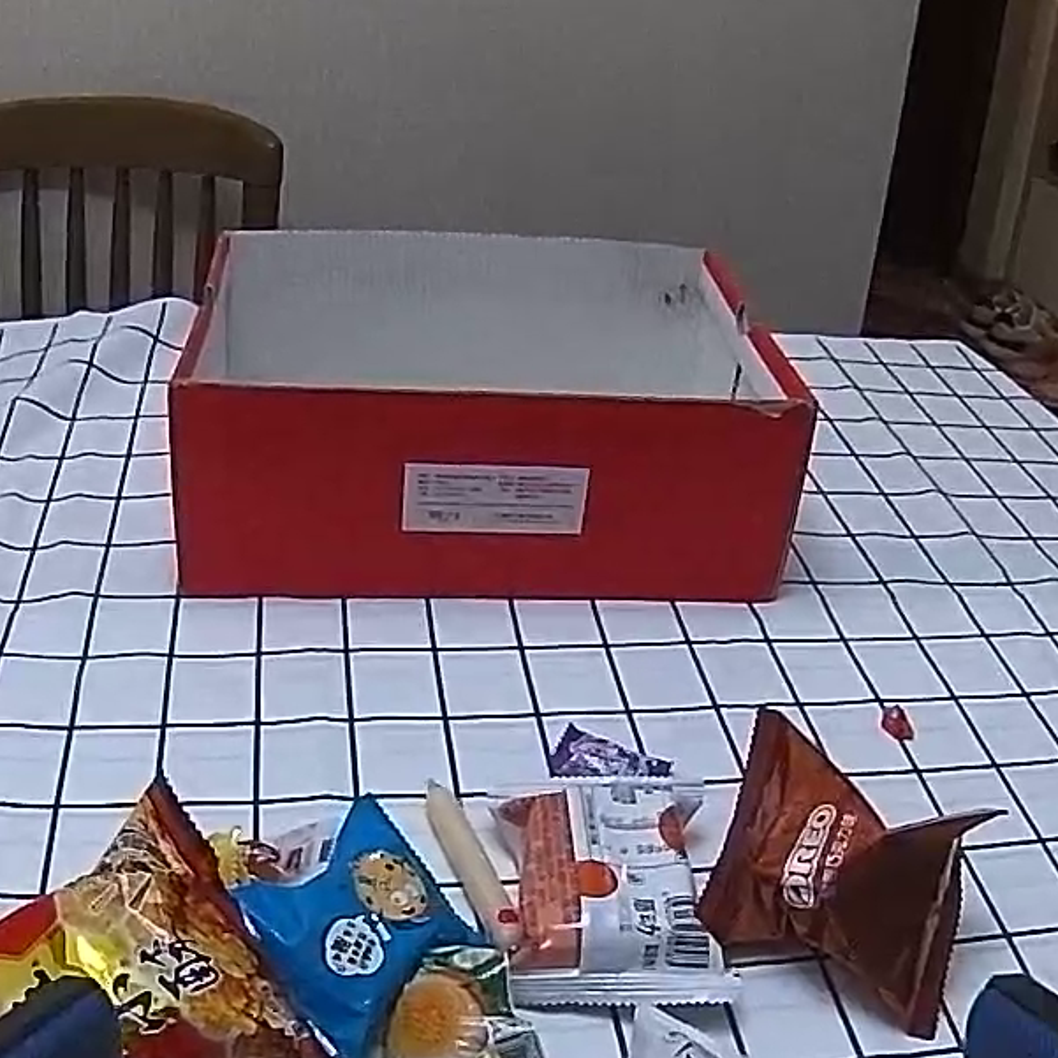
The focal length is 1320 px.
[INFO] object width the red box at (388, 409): 27.1 centimetres
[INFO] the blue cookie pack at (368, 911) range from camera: 38.7 centimetres
